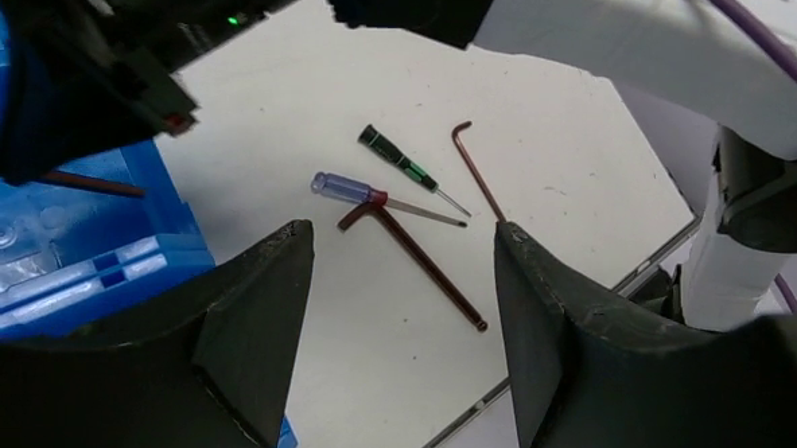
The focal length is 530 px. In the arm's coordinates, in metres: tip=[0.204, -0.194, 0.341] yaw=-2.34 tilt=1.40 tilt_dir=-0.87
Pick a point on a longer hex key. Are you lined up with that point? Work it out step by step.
Longer hex key: at (427, 264)
Where the gripper would land, going straight down: (208, 367)
Offset right in the picture ≈ 0.186 m
Offset up in the picture ≈ 0.109 m
Picture right, in the arm's axes = (cos(yaw), sin(yaw)) = (cos(-2.34), sin(-2.34)) = (-0.696, -0.718)
Picture up, in the arm's axes = (-sin(yaw), cos(yaw)) = (0.718, -0.696)
Move = offset right × picture right + offset up × picture up = 0.186 × (-0.696, -0.718) + 0.109 × (0.718, -0.696) = (-0.051, -0.209) m
New position = tip + move = (0.204, -0.194) + (-0.051, -0.209) = (0.153, -0.403) m
Length of the move = √((-0.051)² + (-0.209)²) = 0.215 m
Lined up (within 0.02 m)? 0.215 ≥ 0.02, so no
